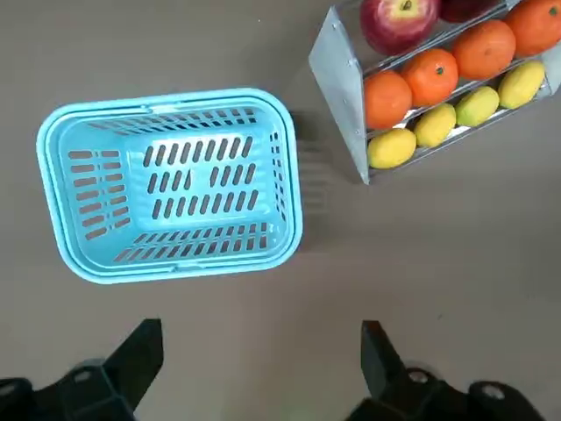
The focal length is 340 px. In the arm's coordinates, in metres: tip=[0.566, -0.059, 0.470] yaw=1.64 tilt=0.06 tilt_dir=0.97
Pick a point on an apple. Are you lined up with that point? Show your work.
Apple: at (394, 25)
Spot straight below the gripper: (270, 202)
Gap right in the picture ≈ 0.129 m
Gap up in the picture ≈ 0.207 m
Picture right, in the arm's axes = (cos(yaw), sin(yaw)) = (cos(1.64), sin(1.64)) = (-0.069, 0.998)
Picture up, in the arm's axes = (-sin(yaw), cos(yaw)) = (-0.998, -0.069)
Move = gap right * picture right + gap up * picture up = 0.129 * (-0.069, 0.998) + 0.207 * (-0.998, -0.069) = (-0.215, 0.114) m
Target = tip + move = (0.566, -0.059) + (-0.215, 0.114) = (0.351, 0.055) m
Length of the move = sqrt((-0.215)^2 + 0.114^2) = 0.243 m
Lined up (within 0.02 m)? 0.243 >= 0.02, so no
